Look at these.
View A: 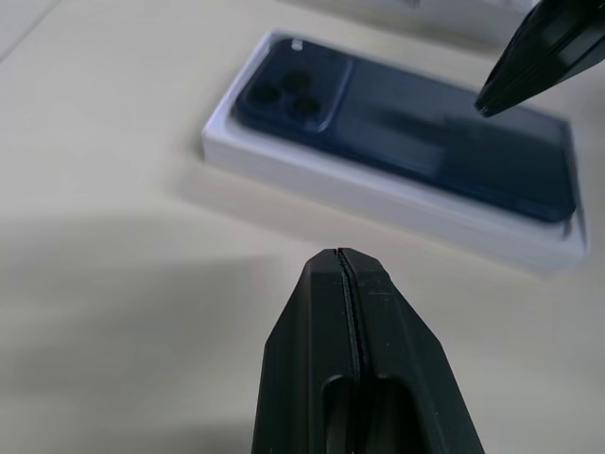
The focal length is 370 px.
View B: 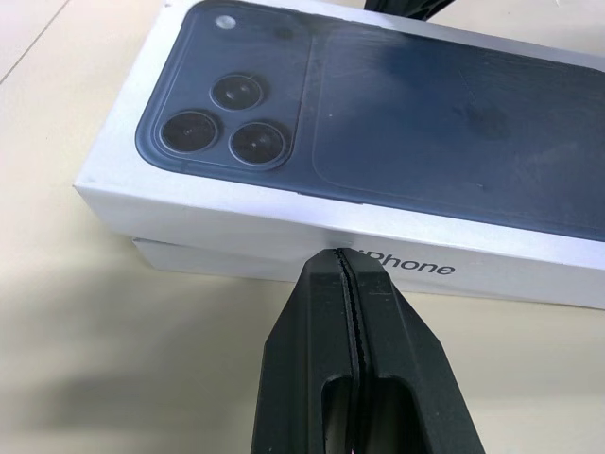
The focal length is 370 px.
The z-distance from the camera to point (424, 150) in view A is 15.9 centimetres.
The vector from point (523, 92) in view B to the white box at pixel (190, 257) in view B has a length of 11.8 centimetres.
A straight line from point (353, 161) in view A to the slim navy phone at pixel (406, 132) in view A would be 3.0 centimetres long.
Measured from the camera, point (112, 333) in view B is 11.3 centimetres away.
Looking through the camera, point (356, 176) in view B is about 9.6 centimetres away.
